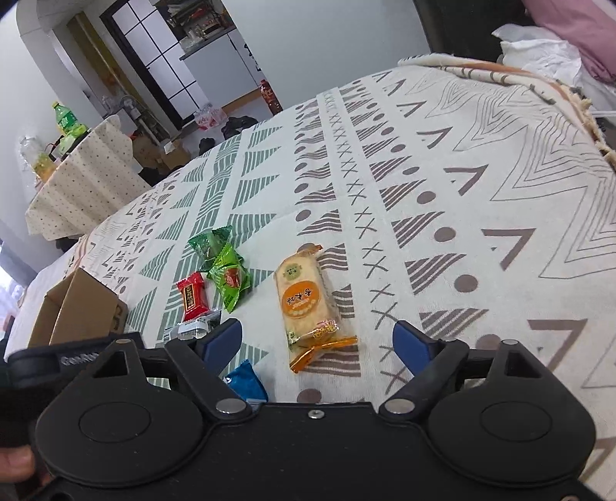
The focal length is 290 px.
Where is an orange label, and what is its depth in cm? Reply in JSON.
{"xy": [302, 296], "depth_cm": 20.2}
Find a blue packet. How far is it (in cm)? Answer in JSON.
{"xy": [242, 380], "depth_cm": 17.3}
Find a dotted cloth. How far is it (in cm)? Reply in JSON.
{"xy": [95, 181], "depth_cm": 75.4}
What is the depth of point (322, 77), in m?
1.282
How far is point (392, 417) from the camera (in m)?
0.052
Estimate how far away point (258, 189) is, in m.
0.375
